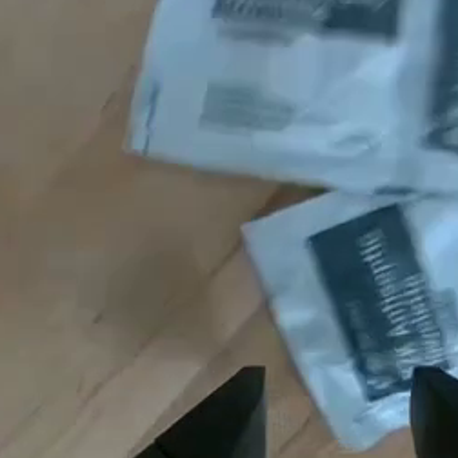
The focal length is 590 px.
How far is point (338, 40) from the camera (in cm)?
10.9
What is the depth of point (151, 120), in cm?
10.6
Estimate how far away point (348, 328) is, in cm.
11.7
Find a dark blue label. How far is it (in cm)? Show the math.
Location: (398, 306)
Endpoints: (339, 320), (427, 286)
Span in the image = √((427 - 339)² + (320 - 286)²) = 94 px
True span ≈ 1.9 cm
Distance = focal length · true span / span in the image = 590 · 1.9 / 94 = 11.9 cm
